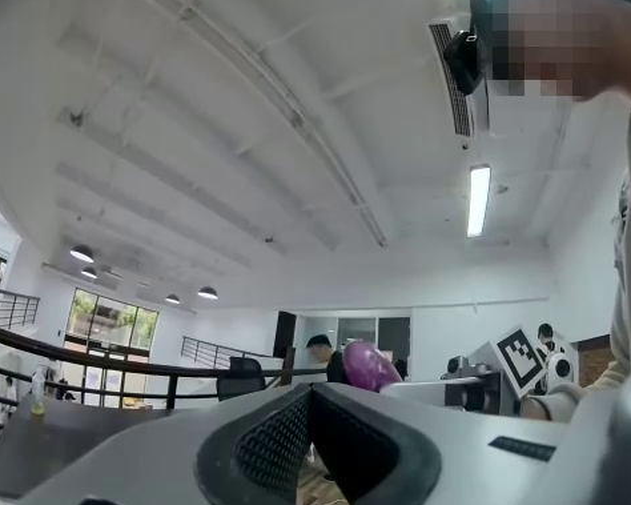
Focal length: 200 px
Query: Give the depth of the eggplant near (369, 364) relative to the camera. Measure in feet. Tell me briefly.
Result: Measured from the camera, the eggplant near (369, 364) is 0.6 ft away.
Query: Give the depth of the point at (207, 209) relative to the camera. Measure in feet. Tell me briefly.
Result: Measured from the camera, the point at (207, 209) is 12.3 ft away.
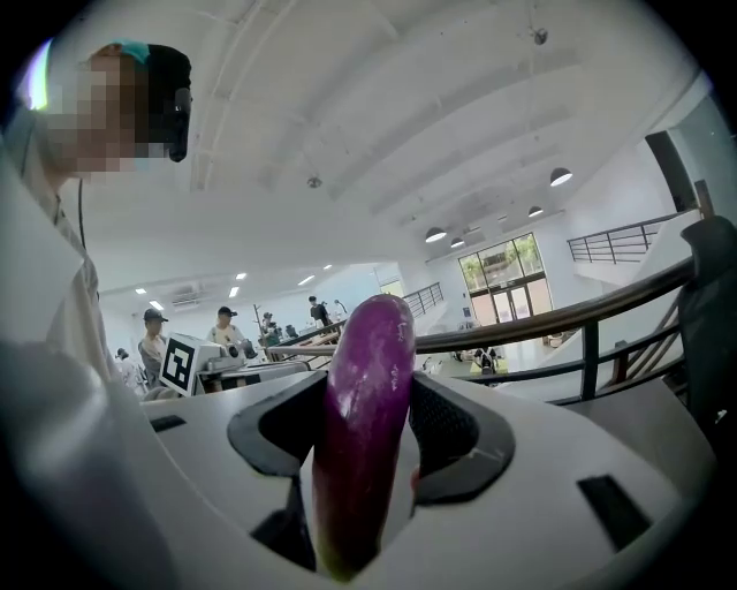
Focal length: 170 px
Query: Give the depth of the point at (442, 356) relative to the camera. Measure in feet. Tell me briefly.
Result: Measured from the camera, the point at (442, 356) is 19.4 ft away.
Query: Give the depth of the point at (260, 186) relative to the camera. Measure in feet. Tell me briefly.
Result: Measured from the camera, the point at (260, 186) is 7.7 ft away.
